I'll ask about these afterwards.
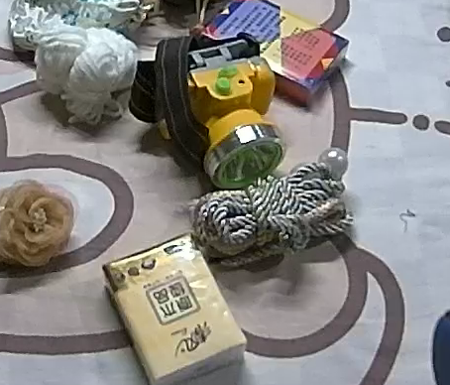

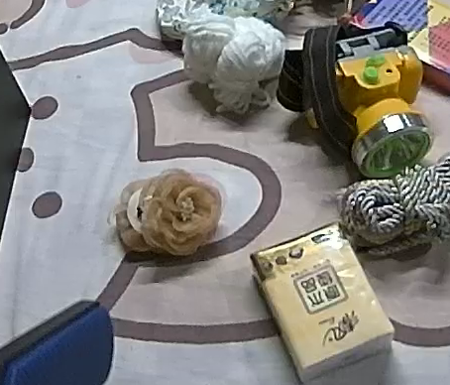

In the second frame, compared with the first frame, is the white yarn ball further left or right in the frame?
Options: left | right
right
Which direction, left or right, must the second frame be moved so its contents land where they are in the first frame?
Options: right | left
left
